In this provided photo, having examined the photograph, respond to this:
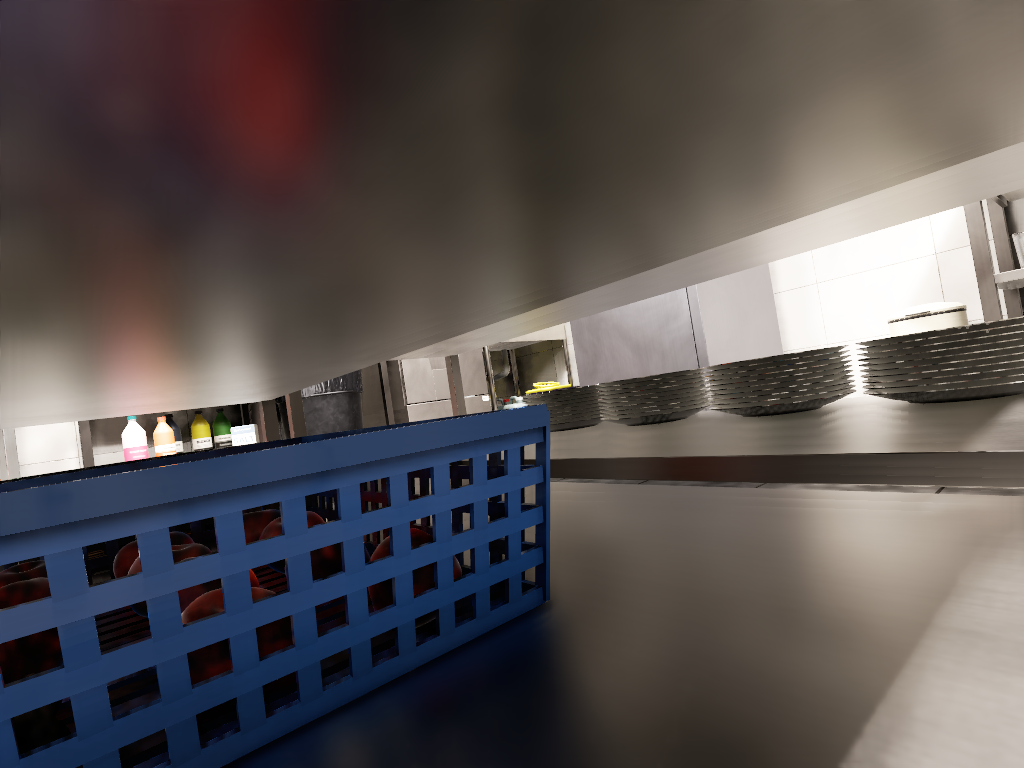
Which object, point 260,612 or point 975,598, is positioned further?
point 975,598

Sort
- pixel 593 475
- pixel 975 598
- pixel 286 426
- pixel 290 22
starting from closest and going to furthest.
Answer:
pixel 290 22
pixel 975 598
pixel 593 475
pixel 286 426

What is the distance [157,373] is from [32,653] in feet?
1.951

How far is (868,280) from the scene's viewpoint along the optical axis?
2350 mm

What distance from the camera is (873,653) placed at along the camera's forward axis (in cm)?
19.7

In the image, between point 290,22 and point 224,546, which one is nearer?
point 290,22

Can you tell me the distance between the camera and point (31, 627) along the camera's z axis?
154 millimetres

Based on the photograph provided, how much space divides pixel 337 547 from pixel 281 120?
0.820ft

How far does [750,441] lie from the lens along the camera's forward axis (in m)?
0.654

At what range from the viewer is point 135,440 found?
7.735ft

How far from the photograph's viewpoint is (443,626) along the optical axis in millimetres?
247

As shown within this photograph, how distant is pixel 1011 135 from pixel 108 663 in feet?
1.711

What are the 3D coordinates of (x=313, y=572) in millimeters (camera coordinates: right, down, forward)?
(-126, 120, 333)

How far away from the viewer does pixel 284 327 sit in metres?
0.566

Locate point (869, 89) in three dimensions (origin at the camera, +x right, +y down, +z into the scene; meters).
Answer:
(0.162, -0.134, 0.237)

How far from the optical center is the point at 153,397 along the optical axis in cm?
105.6

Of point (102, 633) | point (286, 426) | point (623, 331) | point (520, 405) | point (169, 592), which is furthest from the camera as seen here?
point (520, 405)

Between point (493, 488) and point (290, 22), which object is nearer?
point (290, 22)

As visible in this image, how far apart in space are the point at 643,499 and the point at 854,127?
34.6 cm

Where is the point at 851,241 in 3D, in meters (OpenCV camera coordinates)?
(1.551, -0.651, 2.386)

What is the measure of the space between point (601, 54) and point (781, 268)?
2.816 meters

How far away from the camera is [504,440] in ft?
0.893

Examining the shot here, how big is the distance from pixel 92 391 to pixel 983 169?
1353 millimetres
